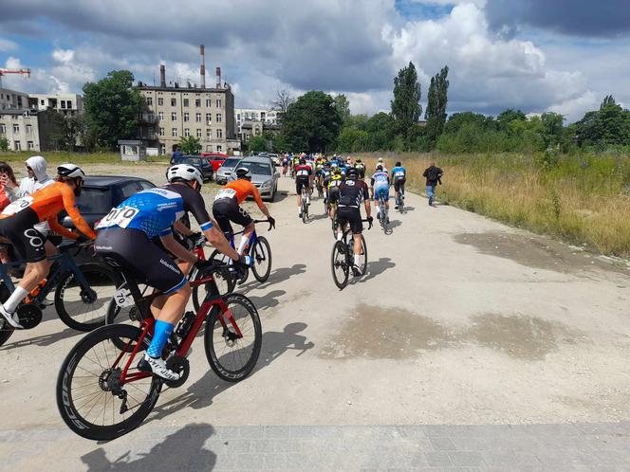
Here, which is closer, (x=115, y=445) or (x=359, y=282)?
(x=115, y=445)

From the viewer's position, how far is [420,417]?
3260 mm

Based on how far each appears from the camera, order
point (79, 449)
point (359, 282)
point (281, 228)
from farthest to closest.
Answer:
1. point (281, 228)
2. point (359, 282)
3. point (79, 449)

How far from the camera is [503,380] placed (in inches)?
152

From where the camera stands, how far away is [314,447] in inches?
113

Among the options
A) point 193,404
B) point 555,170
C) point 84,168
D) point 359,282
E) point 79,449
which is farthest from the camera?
point 84,168

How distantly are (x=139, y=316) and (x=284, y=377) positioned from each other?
151 cm

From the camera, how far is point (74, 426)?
2.78 metres

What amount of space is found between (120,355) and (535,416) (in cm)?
332

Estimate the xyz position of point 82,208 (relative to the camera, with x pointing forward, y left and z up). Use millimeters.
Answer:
(6133, 3518, 408)

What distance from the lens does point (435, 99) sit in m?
61.2

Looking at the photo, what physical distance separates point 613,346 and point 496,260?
3.86 meters

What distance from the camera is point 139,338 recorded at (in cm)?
308

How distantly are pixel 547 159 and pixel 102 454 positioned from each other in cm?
1744

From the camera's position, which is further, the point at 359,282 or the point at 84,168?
the point at 84,168

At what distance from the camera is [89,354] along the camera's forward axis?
2.83m

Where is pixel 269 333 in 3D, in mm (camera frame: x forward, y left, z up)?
(4812, 534, -1153)

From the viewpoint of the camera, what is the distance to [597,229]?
9414mm

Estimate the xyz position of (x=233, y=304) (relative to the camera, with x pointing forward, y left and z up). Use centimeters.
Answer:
(385, 77, -65)

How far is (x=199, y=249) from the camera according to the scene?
17.0 ft

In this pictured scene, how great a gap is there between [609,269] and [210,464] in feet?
26.8

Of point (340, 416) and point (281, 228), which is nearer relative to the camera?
point (340, 416)

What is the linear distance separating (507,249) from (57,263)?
343 inches
